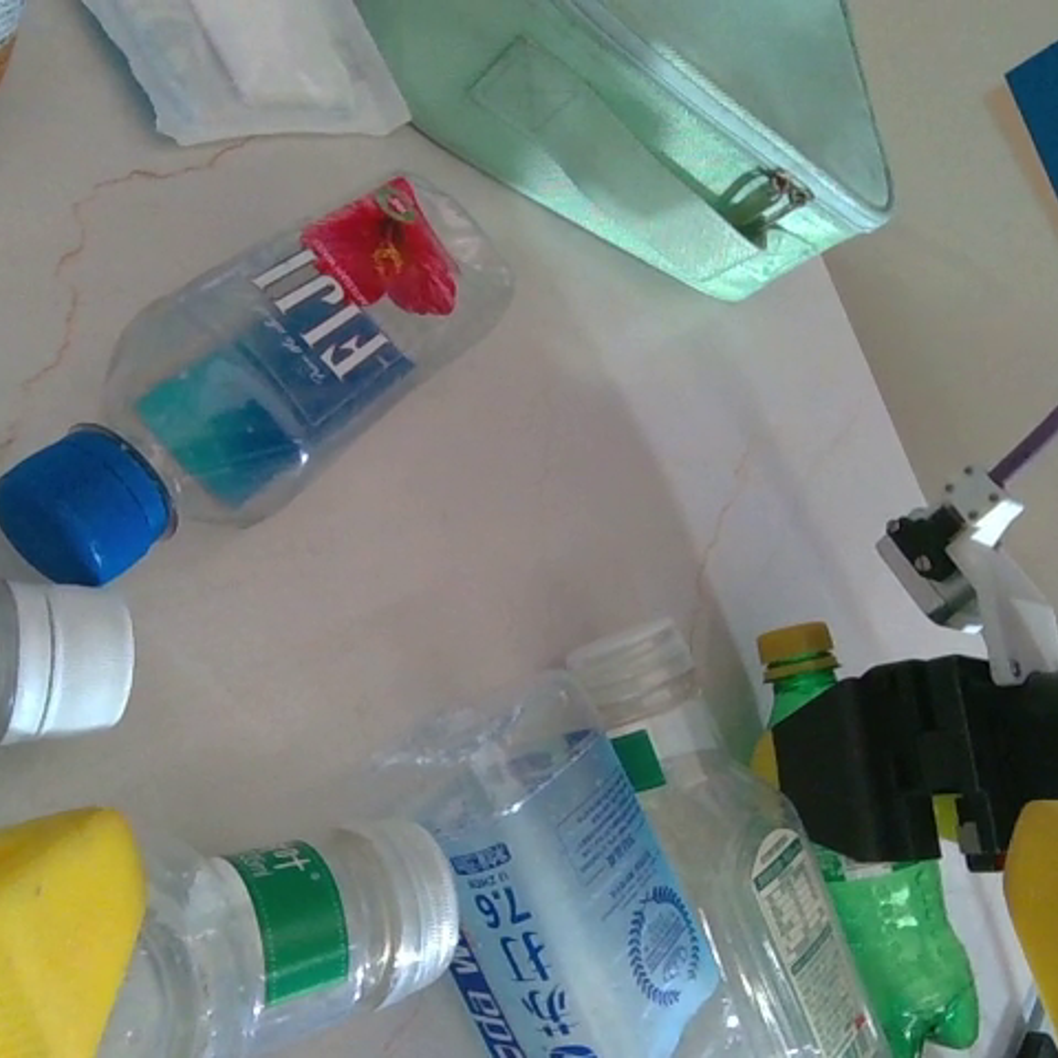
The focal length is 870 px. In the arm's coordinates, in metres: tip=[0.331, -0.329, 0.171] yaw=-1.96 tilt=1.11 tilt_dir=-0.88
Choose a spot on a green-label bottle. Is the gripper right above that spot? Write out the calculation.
Green-label bottle: at (281, 937)
Going straight down, the gripper lands at: (188, 897)
Gap right in the picture ≈ 0.019 m
Gap up in the picture ≈ -0.006 m
Picture right, in the arm's axes = (cos(yaw), sin(yaw)) = (cos(-1.96), sin(-1.96)) = (-0.379, -0.925)
Picture up, in the arm's axes = (-sin(yaw), cos(yaw)) = (0.925, -0.379)
Move = gap right · picture right + gap up · picture up = 0.019 · (-0.379, -0.925) + (-0.006) · (0.925, -0.379) = (-0.013, -0.015) m
New position = tip + move = (0.331, -0.329) + (-0.013, -0.015) = (0.318, -0.344) m
Length of the move = √((-0.013)² + (-0.015)²) = 0.01985 m
Lined up (within 0.02 m)? 0.01985 < 0.02, so yes
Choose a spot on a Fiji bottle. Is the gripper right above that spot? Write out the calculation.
Fiji bottle: at (303, 353)
Going straight down, the gripper lands at: (188, 897)
Gap right in the picture ≈ 0.001 m
Gap up in the picture ≈ 0.121 m
Picture right, in the arm's axes = (cos(yaw), sin(yaw)) = (cos(-1.96), sin(-1.96)) = (-0.379, -0.925)
Picture up, in the arm's axes = (-sin(yaw), cos(yaw)) = (0.925, -0.379)
Move = gap right · picture right + gap up · picture up = 0.001 · (-0.379, -0.925) + 0.121 · (0.925, -0.379) = (0.112, -0.047) m
New position = tip + move = (0.331, -0.329) + (0.112, -0.047) = (0.443, -0.376) m
Length of the move = √(0.112² + (-0.047)²) = 0.121 m
Lined up (within 0.02 m)? 0.121 ≥ 0.02, so no
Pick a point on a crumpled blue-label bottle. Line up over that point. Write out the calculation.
Crumpled blue-label bottle: at (567, 882)
Going straight down, the gripper lands at: (188, 897)
Gap right in the picture ≈ 0.088 m
Gap up in the picture ≈ 0.007 m
Picture right, in the arm's axes = (cos(yaw), sin(yaw)) = (cos(-1.96), sin(-1.96)) = (-0.379, -0.925)
Picture up, in the arm's axes = (-sin(yaw), cos(yaw)) = (0.925, -0.379)
Move = gap right · picture right + gap up · picture up = 0.088 · (-0.379, -0.925) + 0.007 · (0.925, -0.379) = (-0.027, -0.084) m
New position = tip + move = (0.331, -0.329) + (-0.027, -0.084) = (0.304, -0.413) m
Length of the move = √((-0.027)² + (-0.084)²) = 0.088 m
Lined up already (within 0.02 m)? 0.088 ≥ 0.02, so no
